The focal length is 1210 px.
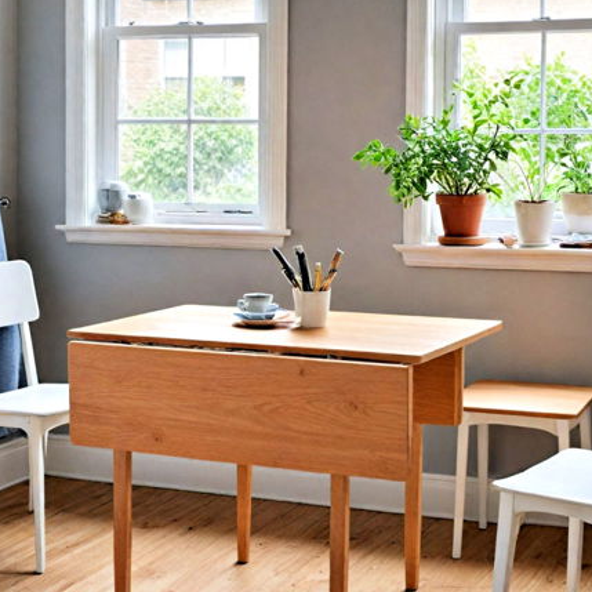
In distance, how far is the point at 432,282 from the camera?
406 cm

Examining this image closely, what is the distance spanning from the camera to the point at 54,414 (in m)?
3.52

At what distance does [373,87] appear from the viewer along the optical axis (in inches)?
161

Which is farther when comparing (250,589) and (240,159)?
(240,159)

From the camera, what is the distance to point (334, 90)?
413cm

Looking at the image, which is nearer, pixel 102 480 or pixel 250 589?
pixel 250 589

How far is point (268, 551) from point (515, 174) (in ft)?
4.89

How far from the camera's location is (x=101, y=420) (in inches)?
121

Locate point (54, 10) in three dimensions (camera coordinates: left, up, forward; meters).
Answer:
(0.90, 1.06, 4.45)

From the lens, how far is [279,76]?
4.18 metres

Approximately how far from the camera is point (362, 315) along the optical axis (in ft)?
11.2

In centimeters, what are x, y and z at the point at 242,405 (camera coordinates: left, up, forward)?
(13, -26, 293)

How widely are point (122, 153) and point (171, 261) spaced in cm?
48

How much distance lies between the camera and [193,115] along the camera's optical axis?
442 cm

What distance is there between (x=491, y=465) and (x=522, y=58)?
1361 mm

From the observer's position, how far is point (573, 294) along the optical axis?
391 cm

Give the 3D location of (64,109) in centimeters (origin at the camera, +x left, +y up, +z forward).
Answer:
(86, 69, 447)

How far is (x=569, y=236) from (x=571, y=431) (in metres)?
0.63

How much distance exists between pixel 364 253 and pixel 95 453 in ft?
4.14

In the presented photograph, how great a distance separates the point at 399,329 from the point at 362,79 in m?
1.22

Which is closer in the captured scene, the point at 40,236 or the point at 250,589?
the point at 250,589
